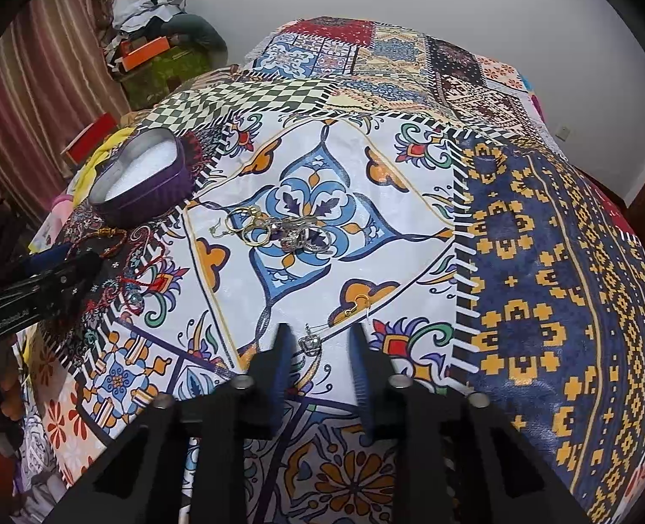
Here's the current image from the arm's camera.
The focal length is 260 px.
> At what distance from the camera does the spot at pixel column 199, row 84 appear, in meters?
Roughly 0.814 m from the viewpoint.
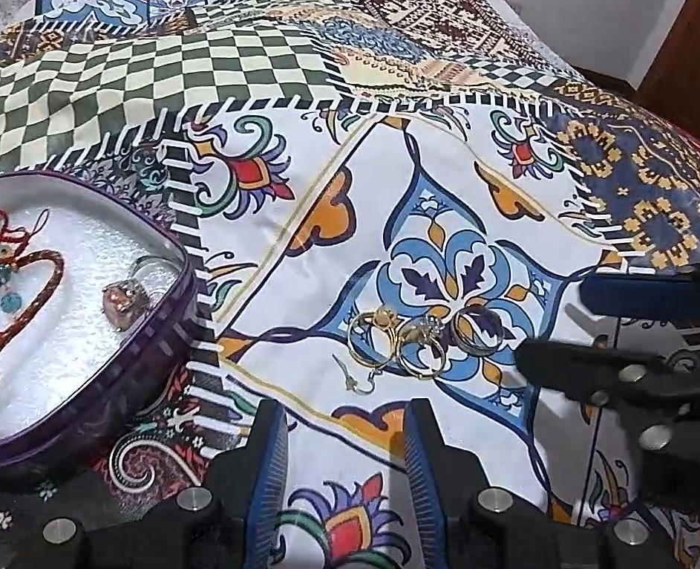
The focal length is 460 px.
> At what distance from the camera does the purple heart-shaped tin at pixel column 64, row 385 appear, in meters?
Roughly 0.103 m from the viewpoint.
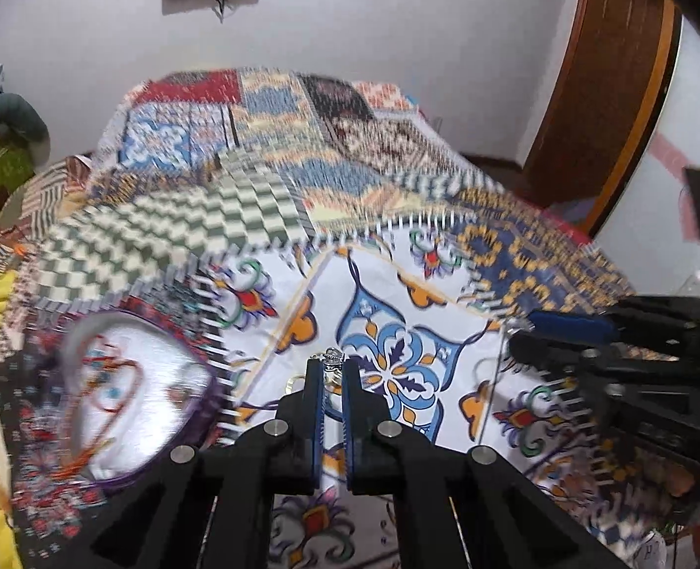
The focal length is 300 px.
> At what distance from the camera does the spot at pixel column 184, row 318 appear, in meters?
Roughly 0.178 m from the viewpoint.
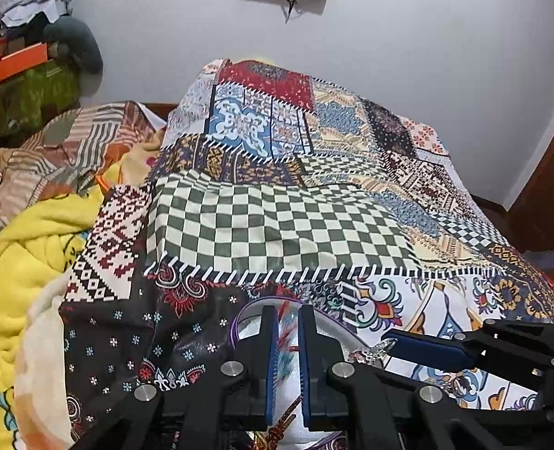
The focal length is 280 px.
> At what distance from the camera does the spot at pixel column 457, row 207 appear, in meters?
Roughly 0.550 m from the viewpoint.
